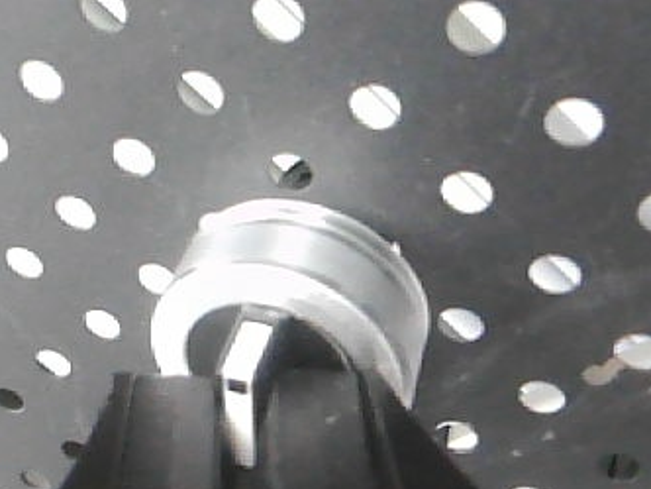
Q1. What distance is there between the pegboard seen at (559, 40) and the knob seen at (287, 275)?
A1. My estimate is 4.6 cm.

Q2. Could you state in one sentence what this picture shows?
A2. The picture shows black gripper fingers positioned at a round, silver, knob-like object in front of a dark perforated panel.

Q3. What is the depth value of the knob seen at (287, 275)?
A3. It's 12.7 cm away.

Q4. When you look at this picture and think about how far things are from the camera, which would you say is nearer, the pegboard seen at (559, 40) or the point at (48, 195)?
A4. It looks like the pegboard seen at (559, 40) is nearer.

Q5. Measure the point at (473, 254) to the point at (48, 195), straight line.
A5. roughly 6.9 cm

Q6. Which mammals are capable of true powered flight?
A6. Bats

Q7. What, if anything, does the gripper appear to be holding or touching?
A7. Apparently the silver, knob-like object

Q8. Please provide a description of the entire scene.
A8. A round, silver-coloured object with a pale bar at its centre is seen against a dark panel perforated with many round holes. Black gripper fingers extend from the bottom of the image towards the object. Light shows through most of the holes in the panel.

